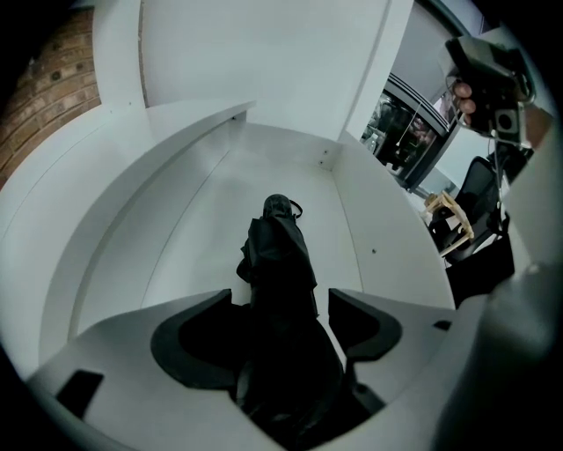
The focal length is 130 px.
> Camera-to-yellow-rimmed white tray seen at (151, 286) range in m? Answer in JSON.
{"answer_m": null}
